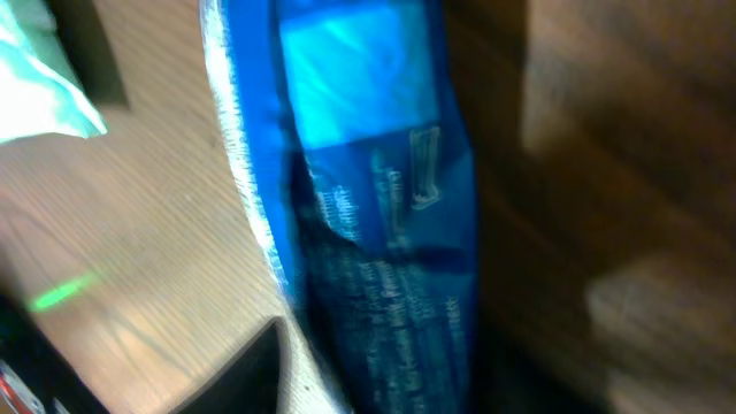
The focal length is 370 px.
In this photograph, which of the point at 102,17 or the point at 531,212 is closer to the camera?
the point at 531,212

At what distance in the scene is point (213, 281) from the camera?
153 mm

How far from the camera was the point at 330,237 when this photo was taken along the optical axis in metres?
0.06

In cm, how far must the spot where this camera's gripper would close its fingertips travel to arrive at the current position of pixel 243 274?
6.5

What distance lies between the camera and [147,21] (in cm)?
11.4

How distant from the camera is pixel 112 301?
0.22 meters

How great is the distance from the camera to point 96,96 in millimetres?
145

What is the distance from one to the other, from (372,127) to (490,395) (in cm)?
4.9

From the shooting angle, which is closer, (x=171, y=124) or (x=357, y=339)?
(x=357, y=339)

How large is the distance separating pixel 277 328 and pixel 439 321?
40mm

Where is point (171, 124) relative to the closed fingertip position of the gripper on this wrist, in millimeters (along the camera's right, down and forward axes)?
(-66, -63, 33)

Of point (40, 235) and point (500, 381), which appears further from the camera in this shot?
point (40, 235)

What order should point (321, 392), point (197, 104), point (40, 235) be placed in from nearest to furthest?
point (197, 104) < point (321, 392) < point (40, 235)

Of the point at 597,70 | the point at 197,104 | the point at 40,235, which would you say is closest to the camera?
the point at 597,70

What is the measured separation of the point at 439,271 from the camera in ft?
0.22

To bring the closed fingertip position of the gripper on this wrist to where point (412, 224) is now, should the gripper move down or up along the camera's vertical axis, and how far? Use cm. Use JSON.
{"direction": "up", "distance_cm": 3.2}

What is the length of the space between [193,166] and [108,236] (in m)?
0.10

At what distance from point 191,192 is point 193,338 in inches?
3.45

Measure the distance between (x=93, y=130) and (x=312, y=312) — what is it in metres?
0.12

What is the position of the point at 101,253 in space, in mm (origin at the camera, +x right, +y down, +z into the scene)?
(-145, 26, 203)

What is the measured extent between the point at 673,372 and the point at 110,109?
189 mm

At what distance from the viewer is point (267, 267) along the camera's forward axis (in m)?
0.13

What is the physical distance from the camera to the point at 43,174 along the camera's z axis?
0.665ft

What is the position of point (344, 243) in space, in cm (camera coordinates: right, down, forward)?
(-0.3, 0.6, 6.4)

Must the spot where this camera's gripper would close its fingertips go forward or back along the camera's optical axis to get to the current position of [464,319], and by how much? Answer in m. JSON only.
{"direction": "back", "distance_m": 0.025}

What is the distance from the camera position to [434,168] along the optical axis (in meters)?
0.06

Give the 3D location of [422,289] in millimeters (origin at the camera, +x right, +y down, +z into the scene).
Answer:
(10, 15, 66)
